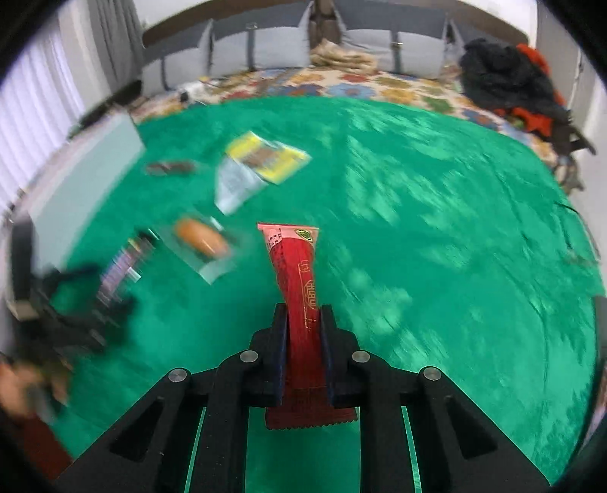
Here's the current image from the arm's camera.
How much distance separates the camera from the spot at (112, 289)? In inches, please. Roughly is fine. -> Maybe 7 in.
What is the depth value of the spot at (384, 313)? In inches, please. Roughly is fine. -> I'd estimate 7 in.
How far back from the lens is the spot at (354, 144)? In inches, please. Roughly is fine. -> It's about 12 in away.
